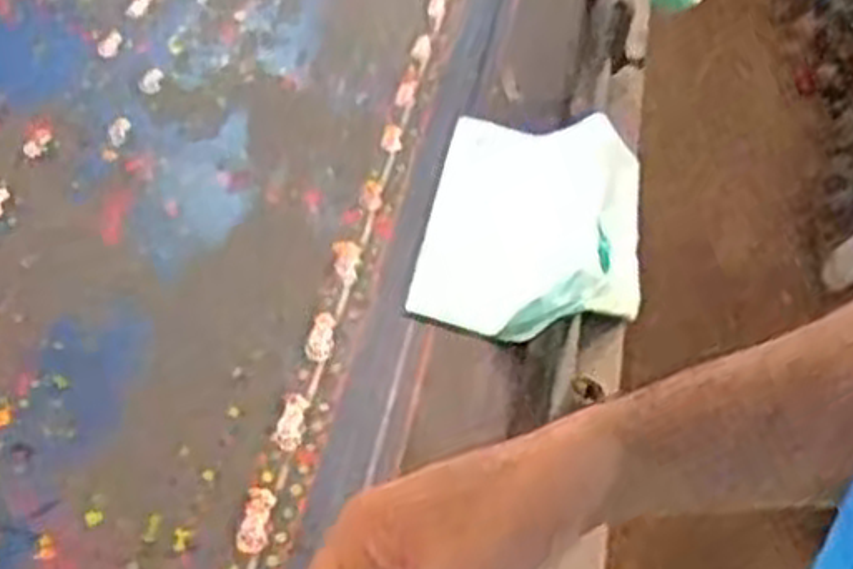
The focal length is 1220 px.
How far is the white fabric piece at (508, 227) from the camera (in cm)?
88.9
